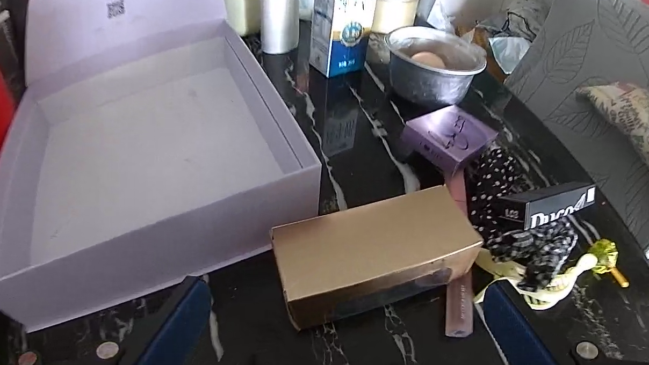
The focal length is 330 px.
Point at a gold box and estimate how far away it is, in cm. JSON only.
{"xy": [372, 261], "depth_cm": 15.1}
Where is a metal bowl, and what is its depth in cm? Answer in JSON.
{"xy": [435, 71], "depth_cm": 25.7}
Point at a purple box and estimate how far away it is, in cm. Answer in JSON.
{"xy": [447, 138], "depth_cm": 23.4}
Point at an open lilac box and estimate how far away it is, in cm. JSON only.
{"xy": [141, 154], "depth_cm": 23.0}
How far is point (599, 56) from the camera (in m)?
0.37
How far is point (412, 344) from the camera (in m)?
0.17
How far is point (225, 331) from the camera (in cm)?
16.0
